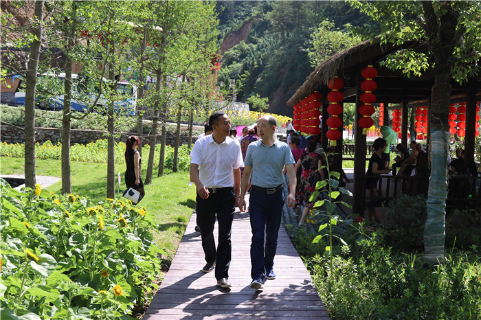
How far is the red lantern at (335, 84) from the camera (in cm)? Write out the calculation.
Edge pixels: (327, 83), (343, 83)
Physical size ≈ 31.4 cm
Size in pixels = 343 - 327 = 16 px
Focal length ≈ 430 px
Depth = focal length * physical size / size in pixels = 430 * 31.4 / 16 = 843.9 cm
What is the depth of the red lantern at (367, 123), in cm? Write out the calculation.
Edge pixels: (358, 122), (373, 122)
Physical size ≈ 27.6 cm
Size in pixels = 373 - 358 = 15 px
Depth = focal length * physical size / size in pixels = 430 * 27.6 / 15 = 791.2 cm
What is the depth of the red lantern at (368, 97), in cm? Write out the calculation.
Edge pixels: (359, 97), (375, 97)
Physical size ≈ 28.5 cm
Size in pixels = 375 - 359 = 16 px
Depth = focal length * physical size / size in pixels = 430 * 28.5 / 16 = 765.9 cm
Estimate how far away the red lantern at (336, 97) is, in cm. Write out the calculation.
Edge pixels: (327, 96), (343, 96)
Physical size ≈ 31.5 cm
Size in pixels = 343 - 327 = 16 px
Depth = focal length * physical size / size in pixels = 430 * 31.5 / 16 = 846.6 cm
